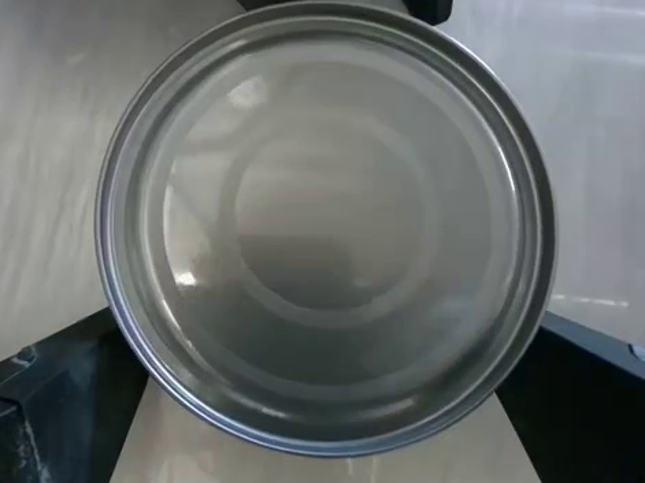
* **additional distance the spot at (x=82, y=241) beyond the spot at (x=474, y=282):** 0.031 metres.
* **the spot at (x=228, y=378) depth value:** 0.079 metres.
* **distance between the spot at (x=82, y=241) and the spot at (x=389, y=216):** 0.083 metres.
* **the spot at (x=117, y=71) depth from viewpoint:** 0.122 metres.
